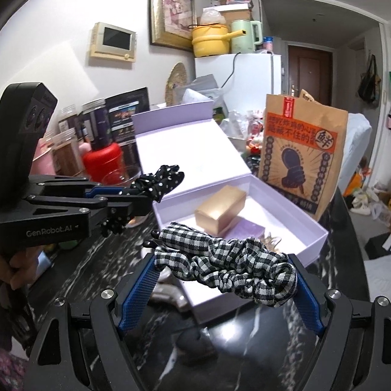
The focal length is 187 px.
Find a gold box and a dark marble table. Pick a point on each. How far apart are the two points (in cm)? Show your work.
Gold box: at (222, 209), depth ≈ 29.8 cm
Dark marble table: at (255, 346), depth ≈ 17.8 cm
Offset in the image plane ≈ 17.0 cm
Depth offset = 29.8 − 17.8 = 12.0 cm
Straight-line distance = √(offset in the image plane² + depth offset²) = √(17.0² + 12.0²) = 20.8 cm
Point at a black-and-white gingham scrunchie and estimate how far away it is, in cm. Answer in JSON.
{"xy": [225, 258], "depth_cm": 10.0}
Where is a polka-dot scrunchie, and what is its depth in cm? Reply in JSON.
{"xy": [162, 180], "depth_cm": 16.5}
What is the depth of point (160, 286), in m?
0.219
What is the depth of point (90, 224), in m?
0.101
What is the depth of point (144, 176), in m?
0.165
